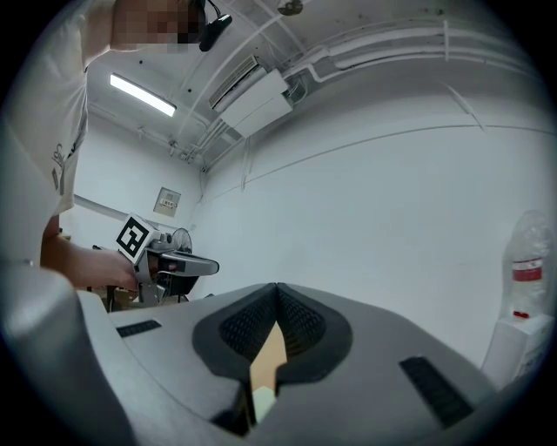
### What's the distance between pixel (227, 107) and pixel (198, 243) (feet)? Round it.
7 feet

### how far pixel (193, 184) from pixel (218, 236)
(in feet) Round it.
6 feet

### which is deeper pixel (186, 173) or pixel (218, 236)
Pixel (186, 173)

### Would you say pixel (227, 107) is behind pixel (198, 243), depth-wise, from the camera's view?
No

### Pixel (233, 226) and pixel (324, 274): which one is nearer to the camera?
Pixel (324, 274)

